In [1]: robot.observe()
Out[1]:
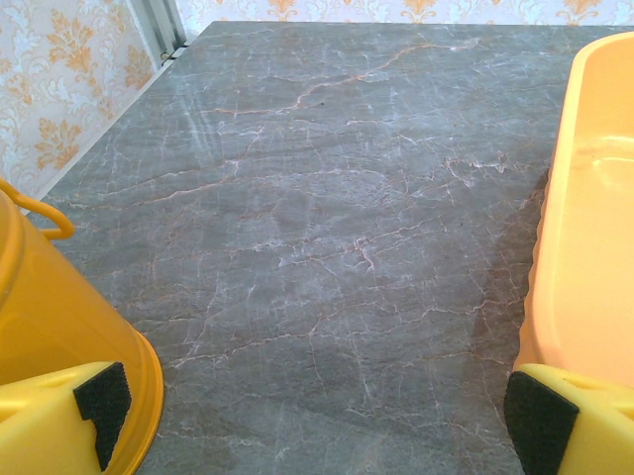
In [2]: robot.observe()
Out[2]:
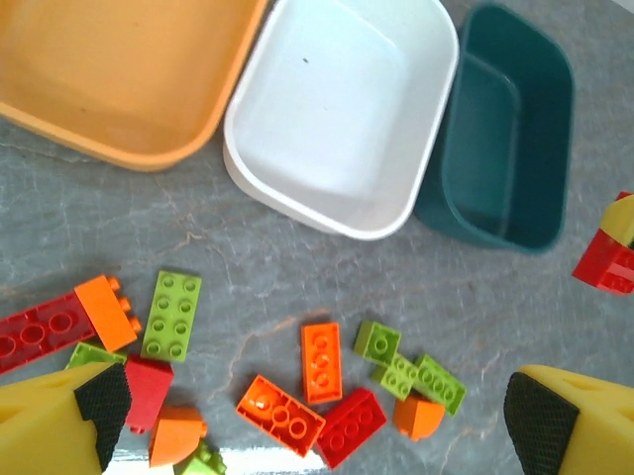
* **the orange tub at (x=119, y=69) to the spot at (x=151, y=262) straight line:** 150 millimeters.
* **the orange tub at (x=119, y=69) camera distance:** 296 millimeters.
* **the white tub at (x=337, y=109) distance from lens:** 373 millimeters.
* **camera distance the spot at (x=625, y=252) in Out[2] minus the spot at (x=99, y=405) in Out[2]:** 160 millimeters.
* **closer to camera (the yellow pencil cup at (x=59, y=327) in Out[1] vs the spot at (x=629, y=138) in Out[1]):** The yellow pencil cup at (x=59, y=327) in Out[1].
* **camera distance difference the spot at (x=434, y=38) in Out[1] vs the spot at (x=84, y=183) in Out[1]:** 95 millimeters.
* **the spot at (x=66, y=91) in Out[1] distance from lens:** 353 millimeters.
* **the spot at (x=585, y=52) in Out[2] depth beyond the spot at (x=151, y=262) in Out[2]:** 262 millimeters.
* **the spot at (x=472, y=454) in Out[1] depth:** 146 millimeters.
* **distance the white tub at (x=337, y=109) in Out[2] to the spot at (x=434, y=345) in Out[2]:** 254 millimeters.
